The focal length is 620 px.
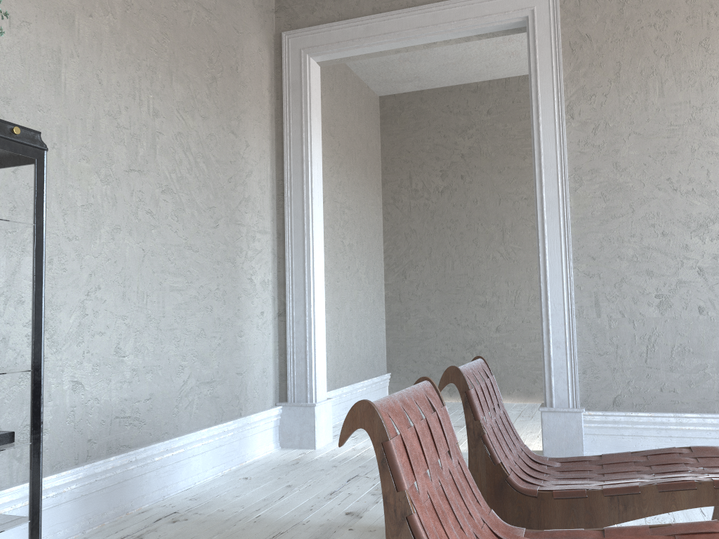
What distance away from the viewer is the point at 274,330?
4.37 meters

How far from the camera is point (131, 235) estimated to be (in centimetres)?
306

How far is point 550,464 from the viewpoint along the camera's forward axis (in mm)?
2359

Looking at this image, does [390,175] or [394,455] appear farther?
[390,175]

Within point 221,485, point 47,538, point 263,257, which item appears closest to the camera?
point 47,538

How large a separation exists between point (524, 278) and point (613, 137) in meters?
2.59

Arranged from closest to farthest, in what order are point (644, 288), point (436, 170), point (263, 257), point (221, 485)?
1. point (221, 485)
2. point (644, 288)
3. point (263, 257)
4. point (436, 170)

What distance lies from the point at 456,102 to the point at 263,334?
140 inches

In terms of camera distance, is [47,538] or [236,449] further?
[236,449]

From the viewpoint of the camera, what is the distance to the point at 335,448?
424 cm

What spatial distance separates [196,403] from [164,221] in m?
1.03

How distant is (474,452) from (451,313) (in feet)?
14.3

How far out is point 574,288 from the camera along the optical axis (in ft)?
12.5

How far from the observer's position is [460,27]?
411 cm

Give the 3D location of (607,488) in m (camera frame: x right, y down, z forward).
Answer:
(0.69, 0.68, 1.94)

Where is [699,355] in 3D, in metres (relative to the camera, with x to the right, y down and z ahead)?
(1.79, 0.49, 3.55)

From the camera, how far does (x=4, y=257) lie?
170 centimetres

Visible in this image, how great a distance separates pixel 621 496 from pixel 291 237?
9.83ft

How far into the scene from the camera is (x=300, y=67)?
176 inches

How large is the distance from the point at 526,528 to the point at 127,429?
194 cm

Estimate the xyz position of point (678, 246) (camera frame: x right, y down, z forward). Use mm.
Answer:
(1704, -133, 3625)

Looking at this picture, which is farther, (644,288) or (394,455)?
(644,288)

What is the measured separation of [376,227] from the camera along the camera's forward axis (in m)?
6.52
